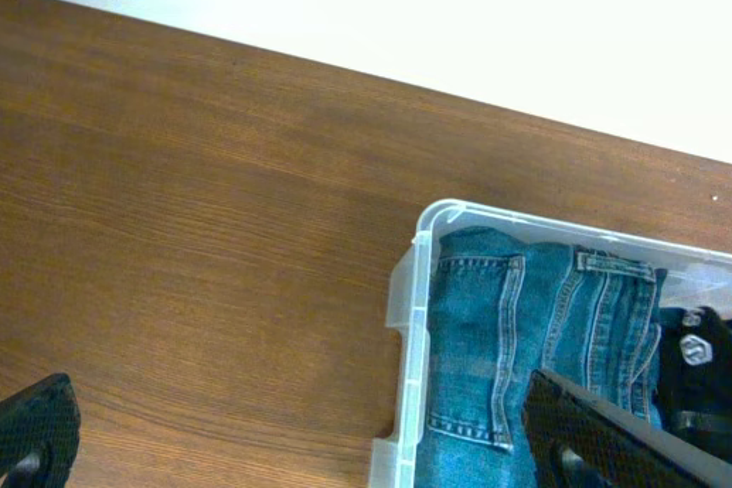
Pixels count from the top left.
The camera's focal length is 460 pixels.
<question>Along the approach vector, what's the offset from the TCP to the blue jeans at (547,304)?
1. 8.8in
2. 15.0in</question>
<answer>1</answer>
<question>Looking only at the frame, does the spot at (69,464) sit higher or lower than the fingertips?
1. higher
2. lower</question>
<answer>2</answer>
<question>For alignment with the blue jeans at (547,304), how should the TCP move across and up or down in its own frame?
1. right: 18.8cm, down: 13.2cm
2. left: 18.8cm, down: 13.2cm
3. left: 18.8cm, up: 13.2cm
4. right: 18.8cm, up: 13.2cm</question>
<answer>1</answer>
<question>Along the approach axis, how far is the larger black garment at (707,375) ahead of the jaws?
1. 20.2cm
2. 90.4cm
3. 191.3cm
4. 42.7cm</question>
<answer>1</answer>
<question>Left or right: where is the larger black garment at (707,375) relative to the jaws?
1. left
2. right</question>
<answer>2</answer>
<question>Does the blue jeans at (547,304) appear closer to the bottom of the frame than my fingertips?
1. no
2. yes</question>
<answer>1</answer>
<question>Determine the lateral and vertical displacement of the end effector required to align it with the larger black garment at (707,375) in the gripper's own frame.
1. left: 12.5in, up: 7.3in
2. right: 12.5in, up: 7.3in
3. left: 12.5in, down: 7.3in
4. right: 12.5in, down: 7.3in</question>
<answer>4</answer>
